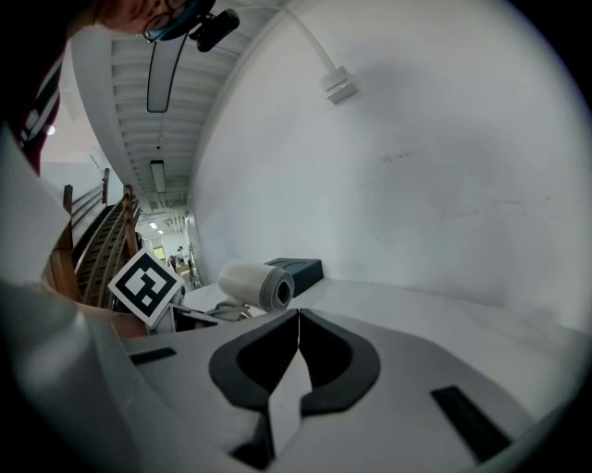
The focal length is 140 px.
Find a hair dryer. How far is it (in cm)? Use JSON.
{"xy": [256, 284], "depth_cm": 18.7}
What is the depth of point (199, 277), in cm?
309.7
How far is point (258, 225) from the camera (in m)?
0.698
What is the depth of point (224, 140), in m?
0.875
